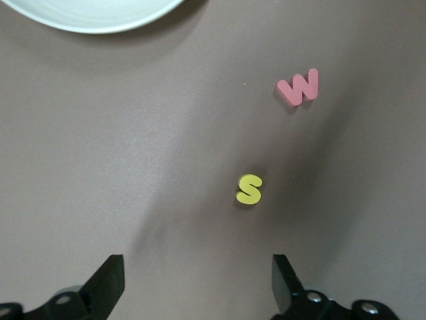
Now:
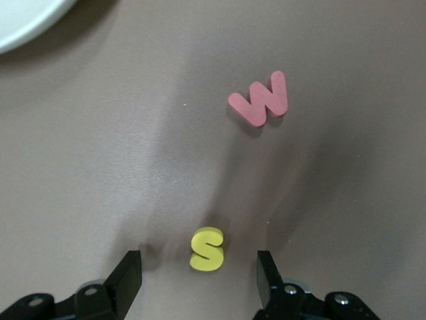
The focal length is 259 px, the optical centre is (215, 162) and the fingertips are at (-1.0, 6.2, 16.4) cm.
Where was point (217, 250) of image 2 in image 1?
[257, 189]
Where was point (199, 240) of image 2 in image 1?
[245, 181]
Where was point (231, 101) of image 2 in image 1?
[279, 85]
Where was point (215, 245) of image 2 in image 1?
[256, 186]
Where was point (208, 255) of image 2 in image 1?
[250, 193]
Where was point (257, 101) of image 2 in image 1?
[297, 88]
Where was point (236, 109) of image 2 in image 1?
[282, 91]
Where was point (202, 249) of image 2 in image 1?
[246, 188]
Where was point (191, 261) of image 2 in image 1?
[237, 195]
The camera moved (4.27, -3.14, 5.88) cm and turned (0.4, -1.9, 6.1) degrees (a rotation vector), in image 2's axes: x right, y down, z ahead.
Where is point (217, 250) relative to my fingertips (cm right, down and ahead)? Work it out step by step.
Match in image 1: (257, 189)
Lens distortion: small
Without the rotation = (257, 189) rotated by (-0.4, 1.9, -6.1) degrees = (269, 186)
Parallax in y = 186 − 250 = -64 px
Pixels from centre = 186 − 162 = 24 px
Depth = (focal length × move down − pixels from centre × move ahead) / parallax = (259 × (-3.14) − 24 × 5.88) / (-64) = (-813.26 − 141.12) / (-64) = -954.38 / (-64) = 14.9 cm
Right of the camera = (x − centre x) × depth / focal length = (217 − 215) × 14.9 / 259 = 0.1 cm
Down from the camera = (y − centre y) × depth / focal length = (250 − 162) × 14.9 / 259 = 5.1 cm
Offset = (right, down, depth) − fingertips = (0.1, 5.1, 14.9) − (-1.0, 6.2, 16.4) = (1.1, -1.1, -1.5) cm
Between the fingers? maybe
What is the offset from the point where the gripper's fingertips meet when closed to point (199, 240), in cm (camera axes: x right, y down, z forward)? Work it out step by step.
Match in image 1: (245, 181)
Lens distortion: small
Without the rotation = (245, 181) rotated by (-0.4, 1.9, -6.1) degrees = (256, 179)
Parallax in y = 179 − 240 = -61 px
Pixels from centre = 179 − 162 = 17 px
Depth = (focal length × move down − pixels from centre × move ahead) / parallax = (259 × (-3.14) − 17 × 5.88) / (-61) = (-813.26 − 99.96) / (-61) = -913.22 / (-61) = 15.0 cm
Right of the camera = (x − centre x) × depth / focal length = (199 − 215) × 15.0 / 259 = -0.9 cm
Down from the camera = (y − centre y) × depth / focal length = (240 − 162) × 15.0 / 259 = 4.5 cm
Offset = (right, down, depth) − fingertips = (-0.9, 4.5, 15.0) − (-1.0, 6.2, 16.4) = (0.1, -1.7, -1.4) cm
Between the fingers? no
